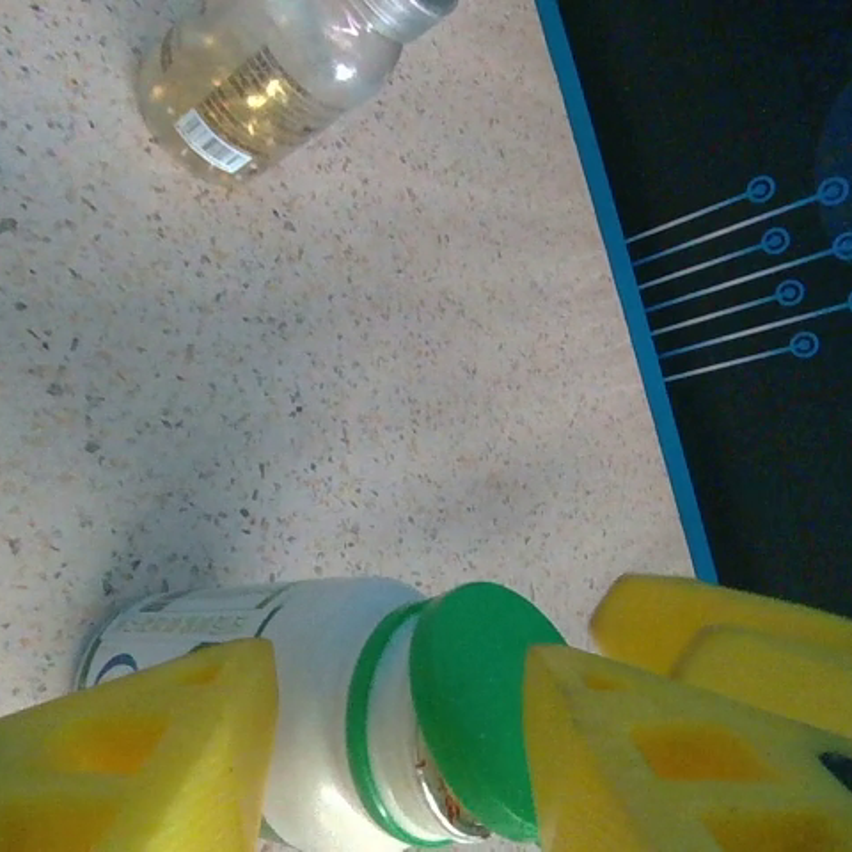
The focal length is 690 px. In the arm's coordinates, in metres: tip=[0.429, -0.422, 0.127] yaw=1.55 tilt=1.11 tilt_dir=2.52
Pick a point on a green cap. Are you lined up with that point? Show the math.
Green cap: pixel (473, 638)
Going straight down, the gripper lands at: (47, 677)
Error right in the picture ≈ 0.020 m
Error up in the picture ≈ 0.006 m
Picture right, in the arm's axes = (cos(yaw), sin(yaw)) = (cos(1.55), sin(1.55)) = (0.021, 1.000)
Picture up, in the arm's axes = (-sin(yaw), cos(yaw)) = (-1.000, 0.021)
Move = error right · picture right + error up · picture up = 0.020 · (0.021, 1.000) + 0.006 · (-1.000, 0.021) = (-0.006, 0.020) m
Goal = tip + move = (0.429, -0.422) + (-0.006, 0.020) = (0.423, -0.402) m
Distance to move = √((-0.006)² + 0.020²) = 0.021 m
Lined up (within 0.02 m)? 0.021 ≥ 0.02, so no
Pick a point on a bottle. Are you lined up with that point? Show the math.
Bottle: pixel (398, 737)
Going straight down, the gripper lands at: (47, 677)
Error right in the picture ≈ 0.013 m
Error up in the picture ≈ -0.009 m
Picture right, in the arm's axes = (cos(yaw), sin(yaw)) = (cos(1.55), sin(1.55)) = (0.021, 1.000)
Picture up, in the arm's axes = (-sin(yaw), cos(yaw)) = (-1.000, 0.021)
Move = error right · picture right + error up · picture up = 0.013 · (0.021, 1.000) + (-0.009) · (-1.000, 0.021) = (0.009, 0.013) m
Goal = tip + move = (0.429, -0.422) + (0.009, 0.013) = (0.438, -0.409) m
Distance to move = √(0.009² + 0.013²) = 0.016 m
Lined up (within 0.02 m)? 0.016 < 0.02, so yes
